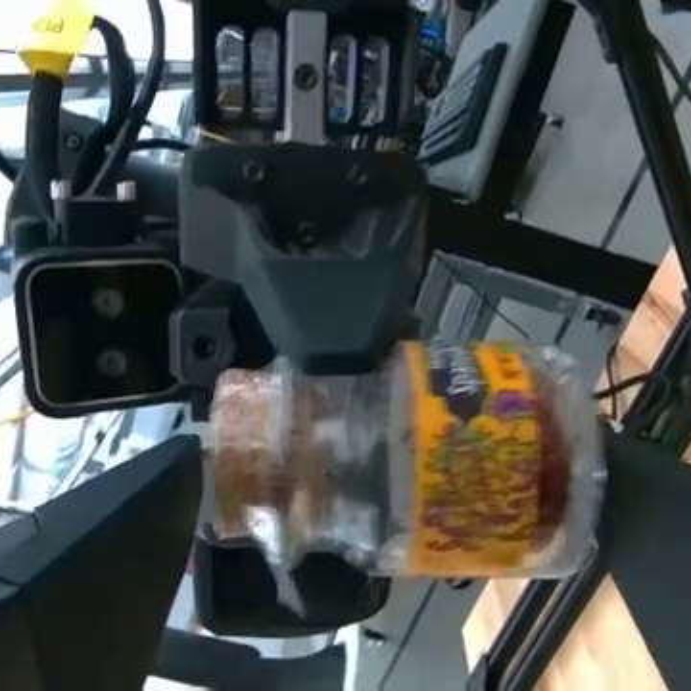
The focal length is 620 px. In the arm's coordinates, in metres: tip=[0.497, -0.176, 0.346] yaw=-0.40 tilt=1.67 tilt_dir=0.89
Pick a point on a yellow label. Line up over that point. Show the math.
Yellow label: at (476, 517)
Going straight down, the gripper lands at: (400, 459)
Error right in the image ≈ -0.002 m
Error up in the image ≈ -0.019 m
Image right, in the arm's axes = (cos(yaw), sin(yaw)) = (cos(-0.40), sin(-0.40)) = (0.921, -0.389)
Image up, in the arm's axes = (-sin(yaw), cos(yaw)) = (0.389, 0.921)
Move = error right × image right + error up × image up = -0.002 × (0.921, -0.389) + (-0.019) × (0.389, 0.921) = (-0.009, -0.017) m
New position = tip + move = (0.497, -0.176) + (-0.009, -0.017) = (0.488, -0.193) m
Length of the move = √((-0.009)² + (-0.017)²) = 0.019 m
Lined up already (within 0.02 m)? 0.019 < 0.02, so yes
